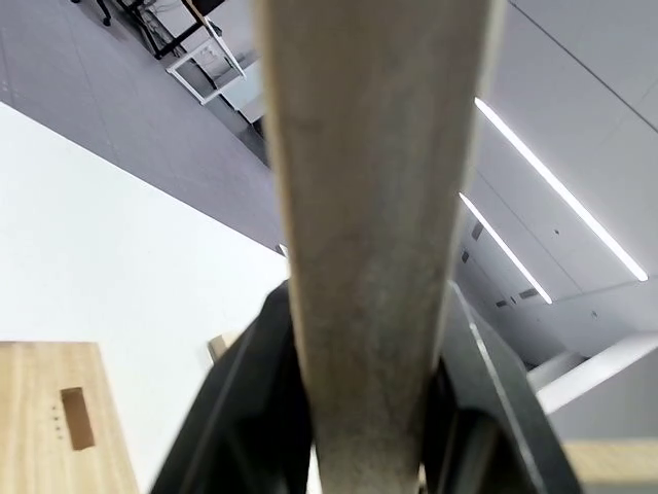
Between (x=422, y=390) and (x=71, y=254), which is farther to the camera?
(x=71, y=254)

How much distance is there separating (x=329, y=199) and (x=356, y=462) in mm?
56

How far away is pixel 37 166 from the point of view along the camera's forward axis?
334 mm

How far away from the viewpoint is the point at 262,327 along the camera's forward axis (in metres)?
0.062

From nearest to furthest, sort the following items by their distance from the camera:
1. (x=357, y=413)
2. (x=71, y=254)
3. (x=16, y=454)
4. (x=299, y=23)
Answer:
1. (x=299, y=23)
2. (x=357, y=413)
3. (x=16, y=454)
4. (x=71, y=254)

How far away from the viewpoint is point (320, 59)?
0.136 ft

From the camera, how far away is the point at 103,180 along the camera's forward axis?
1.390 feet

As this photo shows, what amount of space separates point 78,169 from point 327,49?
0.489 meters

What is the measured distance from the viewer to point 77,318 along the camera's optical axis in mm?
281

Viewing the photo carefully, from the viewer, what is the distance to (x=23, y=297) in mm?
247

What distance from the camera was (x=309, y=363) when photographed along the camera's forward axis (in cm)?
5.7

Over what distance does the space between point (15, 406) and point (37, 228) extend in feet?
0.667

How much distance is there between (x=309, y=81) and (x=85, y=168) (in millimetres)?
498

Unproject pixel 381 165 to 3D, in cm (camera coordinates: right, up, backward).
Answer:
(0.6, 1.5, -4.7)

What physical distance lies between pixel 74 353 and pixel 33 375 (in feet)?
0.093

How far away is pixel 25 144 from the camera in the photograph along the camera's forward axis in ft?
1.088

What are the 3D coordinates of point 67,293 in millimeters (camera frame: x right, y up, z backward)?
(-252, -28, -284)

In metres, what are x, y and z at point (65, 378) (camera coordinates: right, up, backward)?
(-0.175, -0.073, -0.195)

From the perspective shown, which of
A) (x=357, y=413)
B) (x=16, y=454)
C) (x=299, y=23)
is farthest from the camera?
(x=16, y=454)

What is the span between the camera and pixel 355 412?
6.0 centimetres

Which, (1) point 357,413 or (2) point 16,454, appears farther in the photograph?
(2) point 16,454

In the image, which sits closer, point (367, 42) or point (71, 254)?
point (367, 42)

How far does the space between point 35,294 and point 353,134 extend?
337mm
